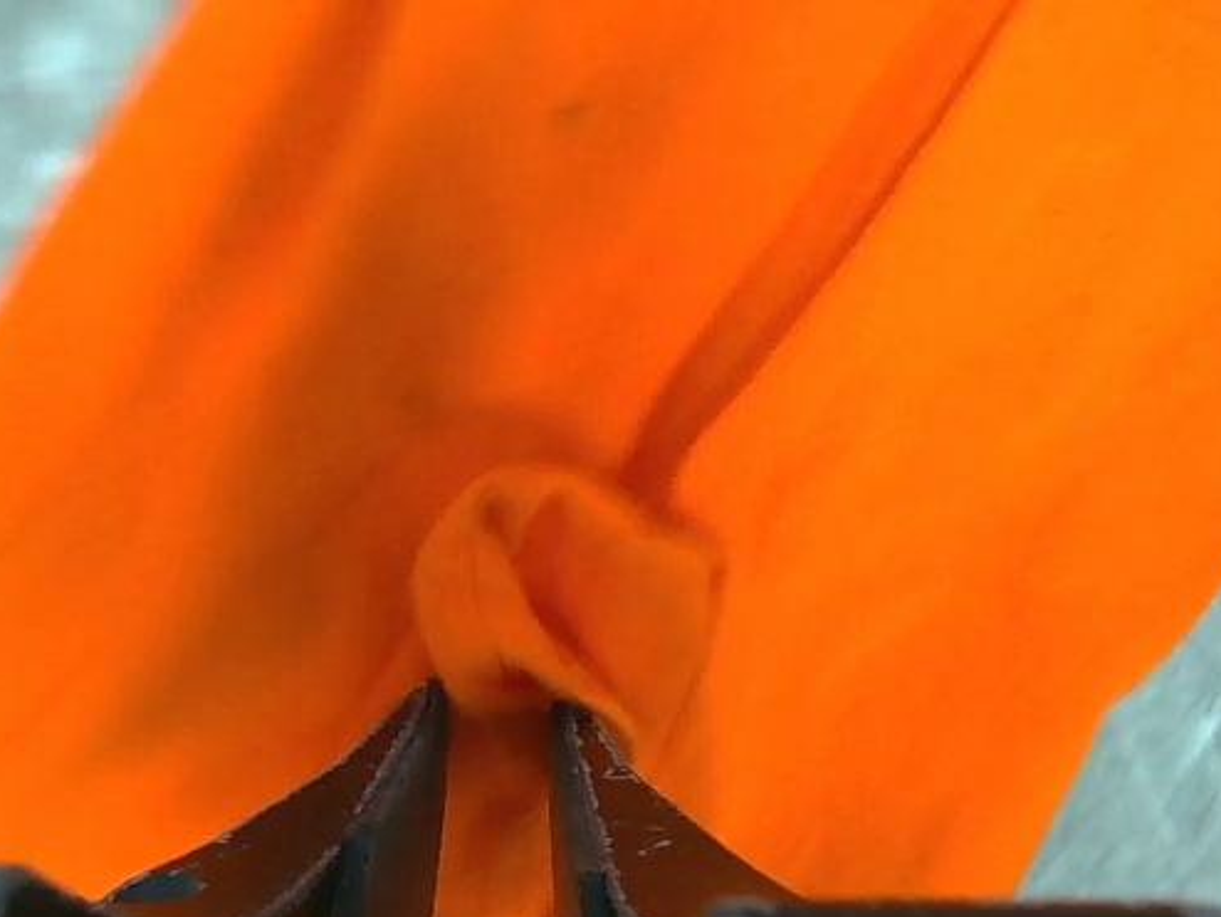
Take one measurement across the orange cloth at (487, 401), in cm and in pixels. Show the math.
Actual span ≈ 19.0 cm
Opposite edges: (79, 180), (1092, 729)
Span in pixels = √((1092 − 79)² + (729 − 180)²) = 1152 px
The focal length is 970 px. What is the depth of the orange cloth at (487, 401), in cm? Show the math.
Depth = focal length × actual span ÷ span in pixels = 970 × 19.0 ÷ 1152 = 16.0 cm
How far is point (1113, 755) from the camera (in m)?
0.191
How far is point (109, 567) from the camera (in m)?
0.144
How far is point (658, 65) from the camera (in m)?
0.140
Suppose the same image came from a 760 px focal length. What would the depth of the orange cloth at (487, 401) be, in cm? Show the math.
Depth = focal length × actual span ÷ span in pixels = 760 × 19.0 ÷ 1152 = 12.5 cm
